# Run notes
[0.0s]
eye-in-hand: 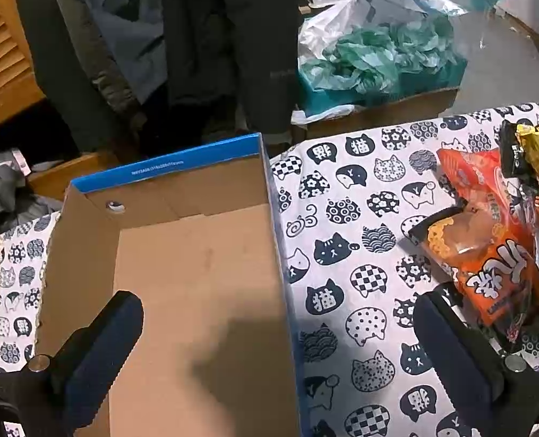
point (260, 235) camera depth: 37.0 centimeters
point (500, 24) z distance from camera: 119.5 centimeters
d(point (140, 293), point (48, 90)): 45.6 centimeters
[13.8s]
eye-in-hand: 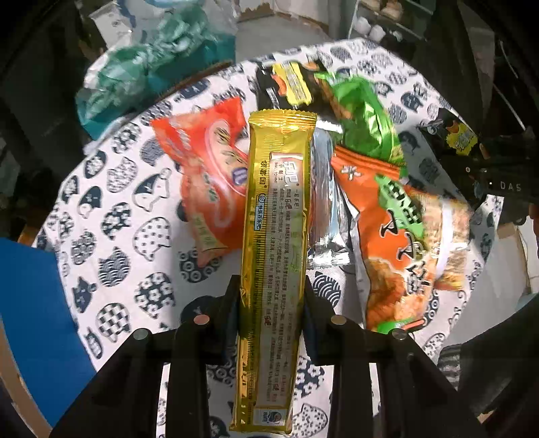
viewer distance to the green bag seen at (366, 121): 15.3 centimeters
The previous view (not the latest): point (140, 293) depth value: 35.7 centimeters
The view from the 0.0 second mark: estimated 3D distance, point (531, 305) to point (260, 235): 29.7 centimeters
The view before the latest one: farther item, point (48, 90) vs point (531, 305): point (48, 90)
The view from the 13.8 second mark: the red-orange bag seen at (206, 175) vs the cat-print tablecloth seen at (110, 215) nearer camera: the red-orange bag
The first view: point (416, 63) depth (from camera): 45.9 centimeters
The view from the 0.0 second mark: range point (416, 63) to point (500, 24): 146.1 centimeters
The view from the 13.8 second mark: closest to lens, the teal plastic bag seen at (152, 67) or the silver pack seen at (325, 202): the silver pack
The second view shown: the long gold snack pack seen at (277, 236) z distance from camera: 9.2 centimeters
